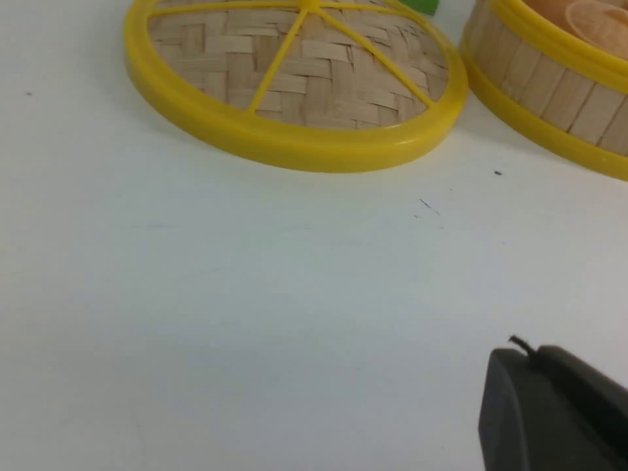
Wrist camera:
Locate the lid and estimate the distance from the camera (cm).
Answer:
(293, 140), 31 cm
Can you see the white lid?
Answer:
No
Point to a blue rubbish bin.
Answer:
Not visible
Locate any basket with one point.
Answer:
(587, 118)
